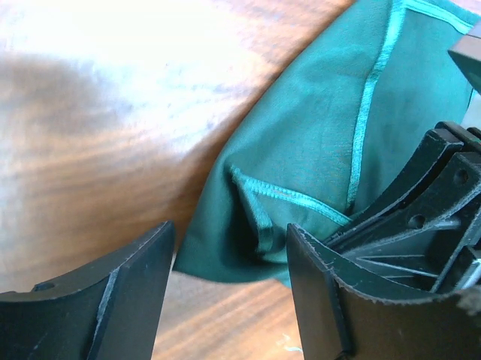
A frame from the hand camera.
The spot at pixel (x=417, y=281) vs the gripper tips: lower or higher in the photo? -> lower
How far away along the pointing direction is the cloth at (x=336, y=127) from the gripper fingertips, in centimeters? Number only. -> 8
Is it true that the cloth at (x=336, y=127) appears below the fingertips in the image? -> no
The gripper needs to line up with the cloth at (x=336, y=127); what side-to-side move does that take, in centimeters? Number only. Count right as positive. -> 7
